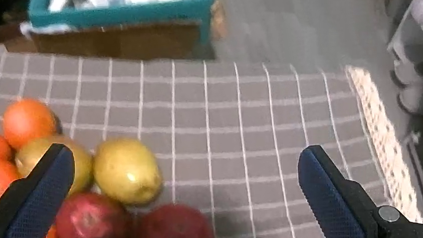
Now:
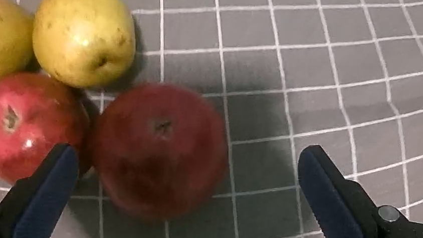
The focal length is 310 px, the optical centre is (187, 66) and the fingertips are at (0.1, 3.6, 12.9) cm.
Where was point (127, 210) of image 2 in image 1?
out of view
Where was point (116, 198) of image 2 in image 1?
out of view
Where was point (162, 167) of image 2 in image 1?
out of view
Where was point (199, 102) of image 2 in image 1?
[199, 214]
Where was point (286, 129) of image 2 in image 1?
[251, 230]
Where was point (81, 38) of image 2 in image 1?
[132, 176]
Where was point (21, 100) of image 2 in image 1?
[97, 210]
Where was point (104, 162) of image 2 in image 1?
out of view
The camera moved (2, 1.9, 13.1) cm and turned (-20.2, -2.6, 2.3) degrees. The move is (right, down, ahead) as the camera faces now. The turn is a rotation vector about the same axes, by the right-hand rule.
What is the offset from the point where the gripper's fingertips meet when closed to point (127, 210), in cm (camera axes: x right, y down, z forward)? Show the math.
Same point in image 1: out of view, so can't triangulate
Depth ≈ 13.6 cm
Right of the camera ≈ -2.9 cm
Down from the camera ≈ 6.9 cm
From the fingertips = (right, down, depth) − fingertips = (-2.9, 6.9, 13.6) − (0.1, 3.6, 12.9) = (-3.0, 3.3, 0.7) cm
Between the fingers? no
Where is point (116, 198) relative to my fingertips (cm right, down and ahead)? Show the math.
Same point in image 1: out of view, so can't triangulate
Depth ≈ 13.5 cm
Right of the camera ≈ -3.4 cm
Down from the camera ≈ 6.2 cm
From the fingertips = (right, down, depth) − fingertips = (-3.4, 6.2, 13.5) − (0.1, 3.6, 12.9) = (-3.5, 2.6, 0.6) cm
Between the fingers? no
